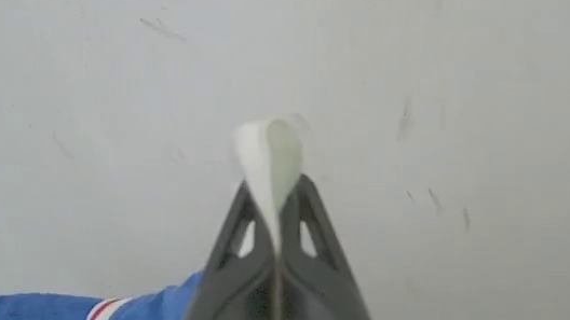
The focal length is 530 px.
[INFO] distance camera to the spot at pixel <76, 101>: 37 centimetres
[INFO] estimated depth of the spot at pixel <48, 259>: 49 centimetres
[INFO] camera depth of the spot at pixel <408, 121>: 29 centimetres
